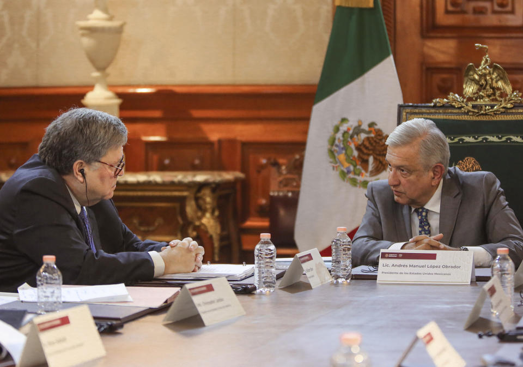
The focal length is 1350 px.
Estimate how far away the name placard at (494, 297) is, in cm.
318.4
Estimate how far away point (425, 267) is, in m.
4.262
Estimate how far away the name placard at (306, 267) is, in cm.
421.1
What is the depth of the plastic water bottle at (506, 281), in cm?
368.6
